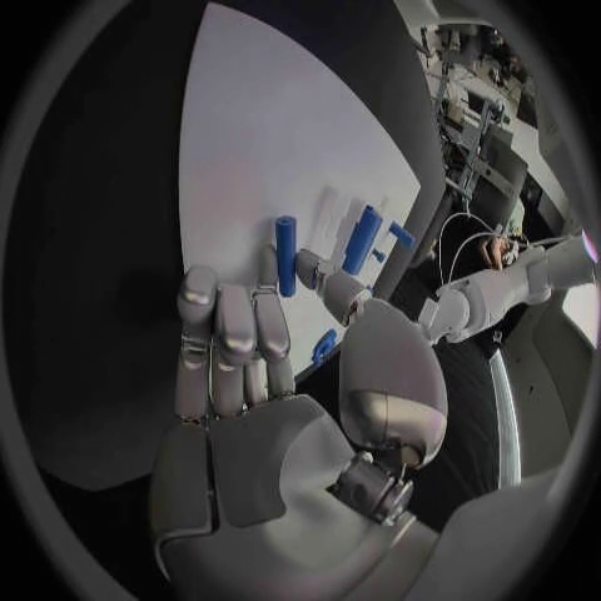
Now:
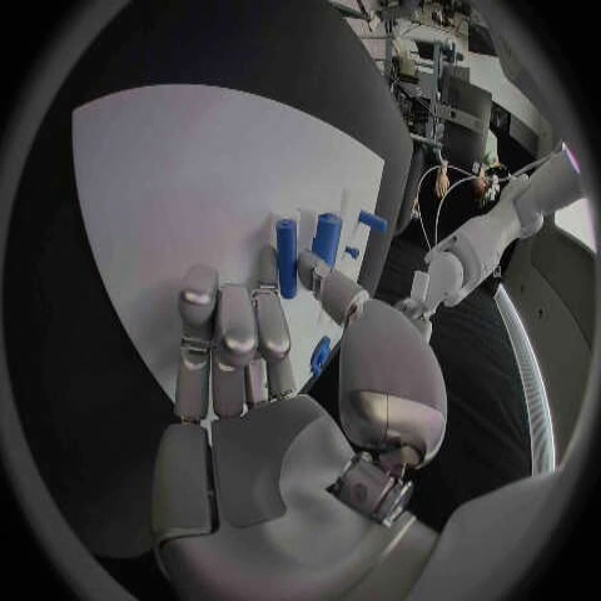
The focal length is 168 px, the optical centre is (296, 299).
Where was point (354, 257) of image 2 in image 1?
[380, 261]
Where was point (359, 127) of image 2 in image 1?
[408, 147]
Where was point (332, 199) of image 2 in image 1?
[374, 200]
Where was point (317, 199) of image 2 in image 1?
[365, 192]
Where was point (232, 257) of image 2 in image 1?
[293, 203]
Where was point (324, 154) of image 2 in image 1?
[379, 157]
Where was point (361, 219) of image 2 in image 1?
[391, 229]
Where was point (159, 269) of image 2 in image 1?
[234, 178]
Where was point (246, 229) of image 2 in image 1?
[310, 185]
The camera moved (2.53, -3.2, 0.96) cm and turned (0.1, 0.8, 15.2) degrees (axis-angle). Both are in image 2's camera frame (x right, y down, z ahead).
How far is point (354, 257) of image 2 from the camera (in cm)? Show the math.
Same point in image 1: (380, 261)
Lens distortion: too large to triangulate
Depth by eye ~ 22.7 cm
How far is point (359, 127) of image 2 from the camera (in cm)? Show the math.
Same point in image 1: (408, 147)
Lens distortion: too large to triangulate
Depth by eye ~ 16.3 cm
